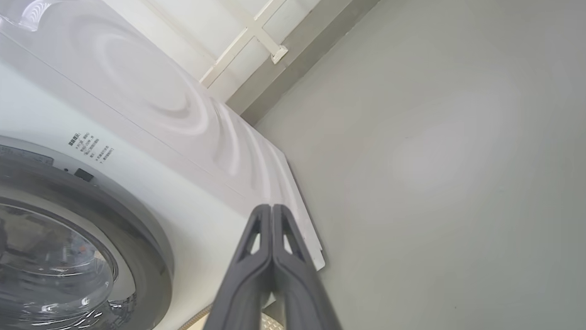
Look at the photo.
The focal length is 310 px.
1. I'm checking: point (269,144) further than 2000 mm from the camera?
no
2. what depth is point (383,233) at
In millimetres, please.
596 mm
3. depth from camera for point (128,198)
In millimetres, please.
413 mm
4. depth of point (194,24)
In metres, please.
1.216 m
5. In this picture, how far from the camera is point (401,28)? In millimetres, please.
961 mm
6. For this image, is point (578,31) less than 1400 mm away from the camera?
yes
